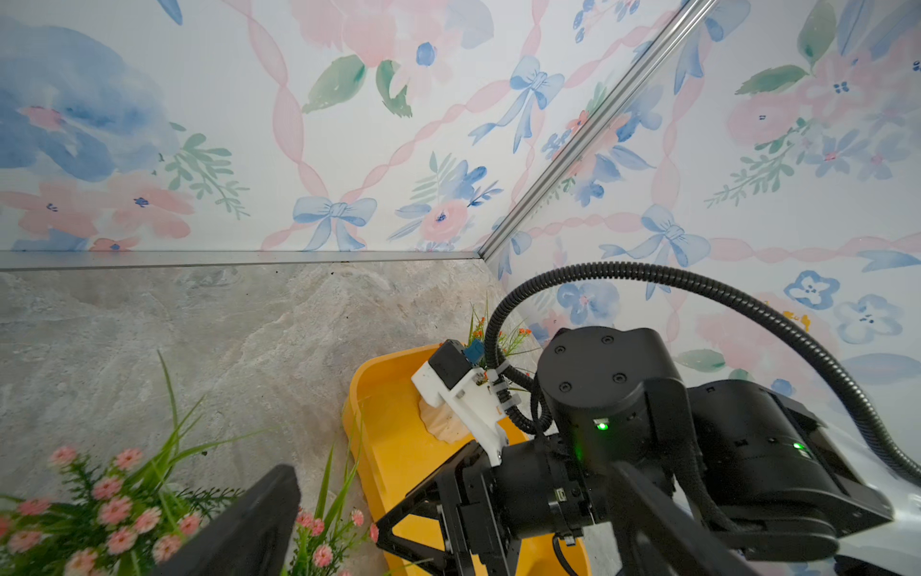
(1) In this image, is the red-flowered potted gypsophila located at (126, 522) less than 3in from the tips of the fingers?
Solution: nope
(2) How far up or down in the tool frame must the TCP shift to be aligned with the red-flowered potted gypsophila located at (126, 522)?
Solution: down by 3.0in
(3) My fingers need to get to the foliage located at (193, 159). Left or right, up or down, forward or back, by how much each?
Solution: left by 11.5in, up by 2.0in and forward by 12.8in
